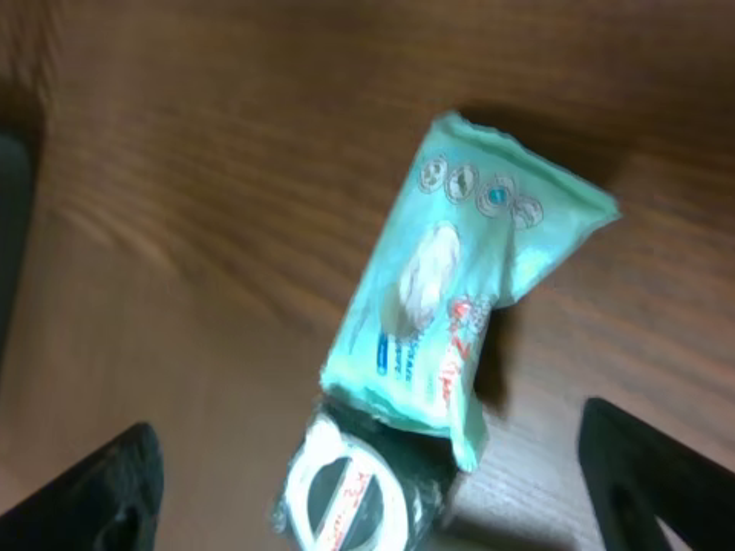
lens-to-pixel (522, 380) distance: 0.194 m.
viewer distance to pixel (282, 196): 0.247 m.
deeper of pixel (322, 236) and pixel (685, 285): Pixel (322, 236).
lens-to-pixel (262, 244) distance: 0.253 m.
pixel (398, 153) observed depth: 0.218 m.
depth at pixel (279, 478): 0.247 m.
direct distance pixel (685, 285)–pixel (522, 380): 0.065 m.
